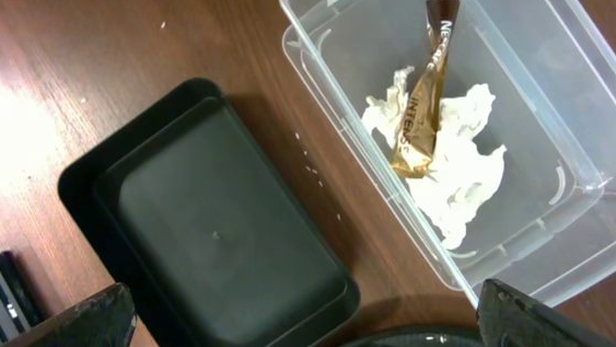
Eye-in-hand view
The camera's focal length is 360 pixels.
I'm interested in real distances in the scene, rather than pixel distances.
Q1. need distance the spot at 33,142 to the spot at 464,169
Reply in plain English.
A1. Around 449 mm.

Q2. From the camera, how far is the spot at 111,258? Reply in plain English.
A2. It's 354 mm away.

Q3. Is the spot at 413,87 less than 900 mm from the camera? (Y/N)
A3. Y

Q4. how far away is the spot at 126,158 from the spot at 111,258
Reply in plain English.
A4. It comes to 103 mm.

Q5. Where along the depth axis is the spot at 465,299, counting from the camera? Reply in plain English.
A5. 361 mm, roughly.

